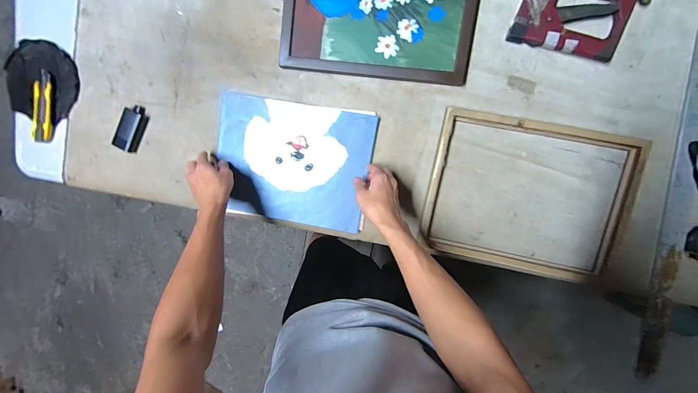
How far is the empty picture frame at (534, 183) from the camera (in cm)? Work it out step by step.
Edges: (432, 170), (629, 210)
Real size across the line of sight ≈ 36.2 cm
Apparent size = √((629 − 432)² + (210 − 170)²) = 201 px
Focal length ≈ 300 px
Depth = focal length × real size ÷ apparent size = 300 × 36.2 ÷ 201 = 54.0 cm
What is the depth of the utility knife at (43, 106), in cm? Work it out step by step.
Edges: (44, 69), (42, 142)
Real size across the line of sight ≈ 15.6 cm
Apparent size = √((44 − 42)² + (142 − 69)²) = 73 px
Depth = focal length × real size ÷ apparent size = 300 × 15.6 ÷ 73 = 64.1 cm
